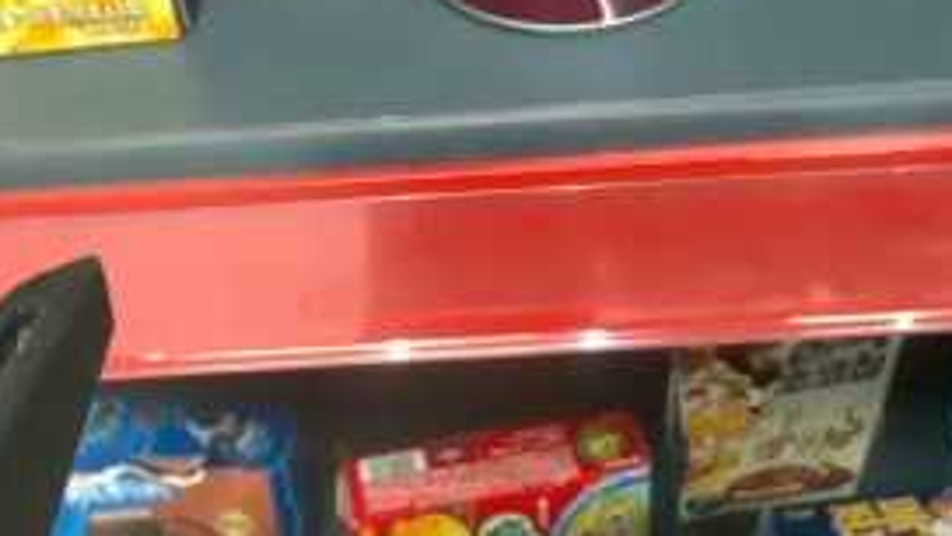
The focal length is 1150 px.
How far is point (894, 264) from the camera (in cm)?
23.1
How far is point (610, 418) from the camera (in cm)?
57.4
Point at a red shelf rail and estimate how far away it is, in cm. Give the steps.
Position in the image: (827, 236)
Edges: (459, 166), (470, 355)
Apparent span = √((470 - 459)² + (355 - 166)²) = 189 px
Actual span ≈ 3.9 cm
Depth = focal length · actual span / apparent span = 1150 · 3.9 / 189 = 23.7 cm
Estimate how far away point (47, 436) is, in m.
0.108
